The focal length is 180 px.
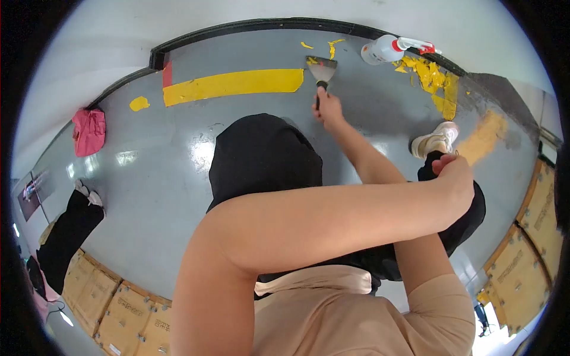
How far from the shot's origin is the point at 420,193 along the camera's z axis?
0.116 m

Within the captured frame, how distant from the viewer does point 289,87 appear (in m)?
0.491

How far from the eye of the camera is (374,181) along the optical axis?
11.94 inches

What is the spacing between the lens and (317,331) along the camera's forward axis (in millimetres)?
152

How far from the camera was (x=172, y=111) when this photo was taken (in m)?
0.525

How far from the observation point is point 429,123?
504 mm

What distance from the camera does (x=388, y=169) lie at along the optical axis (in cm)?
29.2

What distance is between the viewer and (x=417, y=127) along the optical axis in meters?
0.522

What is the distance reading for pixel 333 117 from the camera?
0.370 metres
